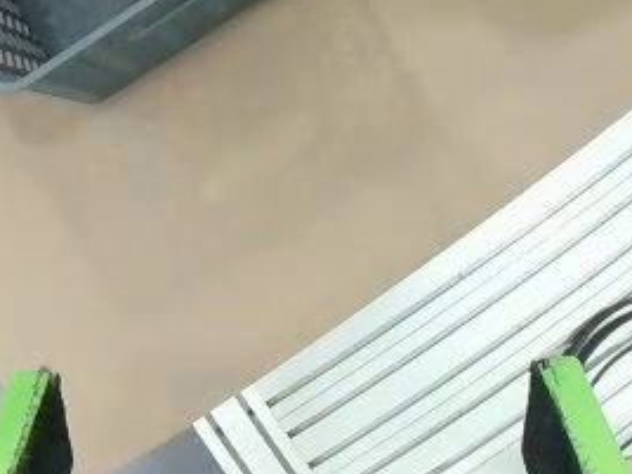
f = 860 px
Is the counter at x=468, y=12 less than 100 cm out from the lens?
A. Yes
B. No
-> A
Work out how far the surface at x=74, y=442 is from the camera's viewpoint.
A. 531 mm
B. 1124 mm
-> A
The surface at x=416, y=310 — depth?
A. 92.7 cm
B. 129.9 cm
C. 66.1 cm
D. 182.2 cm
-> C
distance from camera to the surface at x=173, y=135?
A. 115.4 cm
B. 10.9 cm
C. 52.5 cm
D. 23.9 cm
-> C
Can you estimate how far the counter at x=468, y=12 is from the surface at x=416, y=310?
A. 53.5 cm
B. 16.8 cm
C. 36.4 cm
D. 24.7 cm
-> D
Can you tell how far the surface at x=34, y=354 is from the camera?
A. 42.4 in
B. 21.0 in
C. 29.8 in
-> B
